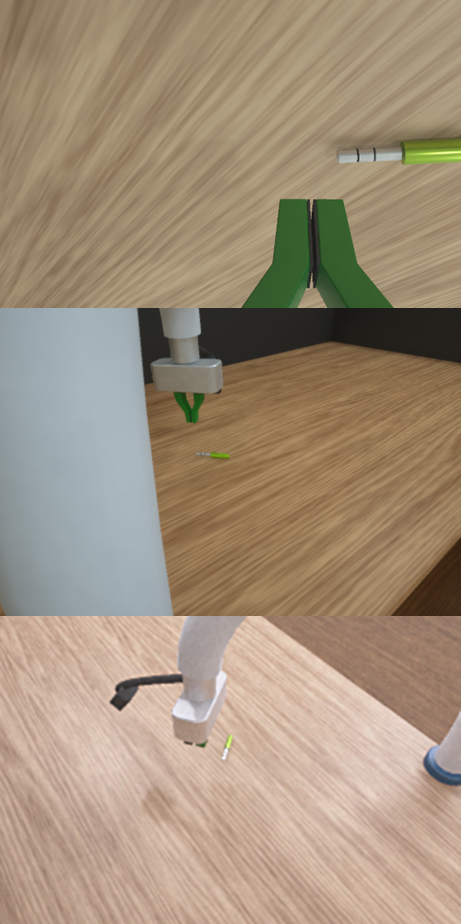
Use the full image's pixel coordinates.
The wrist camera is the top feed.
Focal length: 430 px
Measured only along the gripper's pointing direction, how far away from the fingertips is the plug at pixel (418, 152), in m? approximately 0.050 m
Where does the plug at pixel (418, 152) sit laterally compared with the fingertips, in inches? right 2.1 in
